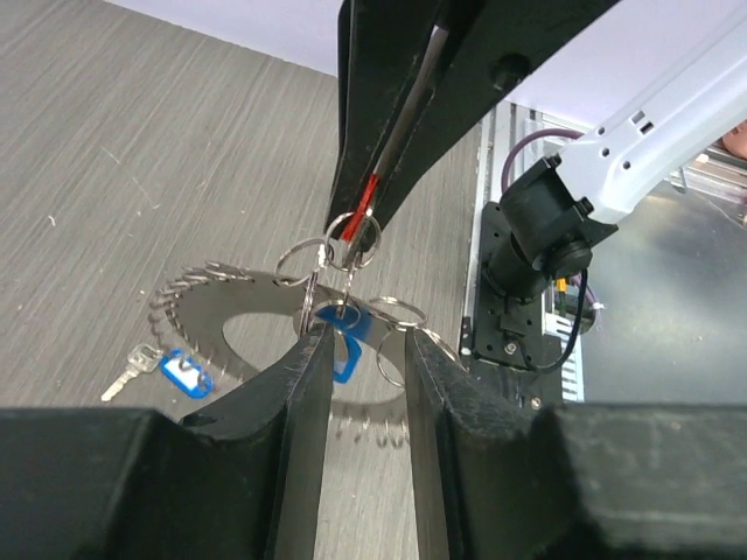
A gripper heading camera-right to come level with the silver key at <144, 358> halts here. Which error is this, stopped short or overshot?
overshot

Which way should the wrist camera pan, left or right, to bring the silver key at <144, 358> to the middle of the image?
left

